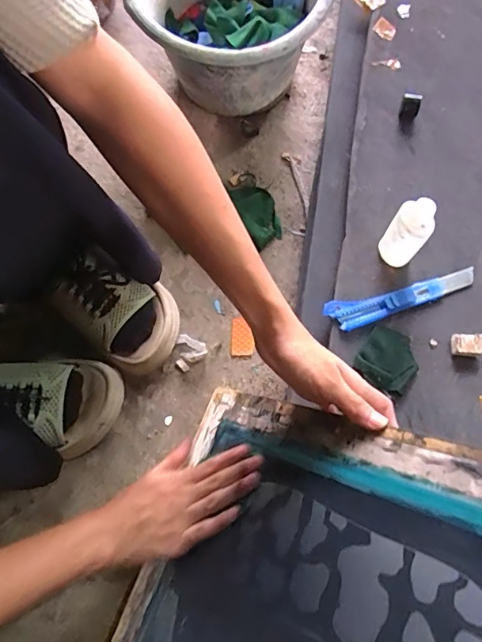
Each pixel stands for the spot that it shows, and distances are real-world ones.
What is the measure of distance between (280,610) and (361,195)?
0.416 metres

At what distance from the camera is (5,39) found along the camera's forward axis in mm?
230

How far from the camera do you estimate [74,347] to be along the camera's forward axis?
1.813 ft

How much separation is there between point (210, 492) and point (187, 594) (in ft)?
0.275

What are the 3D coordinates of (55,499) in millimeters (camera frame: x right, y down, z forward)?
(-198, 190, 504)

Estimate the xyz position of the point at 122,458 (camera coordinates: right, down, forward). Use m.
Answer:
(-0.129, 0.150, 0.512)

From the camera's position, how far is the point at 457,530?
27.3 centimetres

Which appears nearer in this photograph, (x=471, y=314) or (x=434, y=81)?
(x=471, y=314)

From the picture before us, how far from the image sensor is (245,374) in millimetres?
536

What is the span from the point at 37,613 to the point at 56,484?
0.391 ft

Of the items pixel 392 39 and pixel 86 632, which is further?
pixel 392 39

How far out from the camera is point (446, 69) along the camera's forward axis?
57.7 centimetres

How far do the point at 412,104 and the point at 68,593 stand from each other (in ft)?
2.158

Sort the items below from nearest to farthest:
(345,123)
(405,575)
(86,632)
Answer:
1. (405,575)
2. (86,632)
3. (345,123)

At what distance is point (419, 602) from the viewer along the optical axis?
0.271m

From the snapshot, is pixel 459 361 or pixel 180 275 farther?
pixel 180 275

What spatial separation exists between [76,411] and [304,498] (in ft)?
0.879

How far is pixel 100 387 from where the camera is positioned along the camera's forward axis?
502 millimetres

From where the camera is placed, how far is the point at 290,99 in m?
0.636

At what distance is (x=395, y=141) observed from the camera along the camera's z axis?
21.48 inches

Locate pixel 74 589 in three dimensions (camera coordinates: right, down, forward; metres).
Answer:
(-0.166, 0.268, 0.474)

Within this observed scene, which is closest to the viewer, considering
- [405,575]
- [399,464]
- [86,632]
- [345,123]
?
[405,575]

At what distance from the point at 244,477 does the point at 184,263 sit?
0.915ft
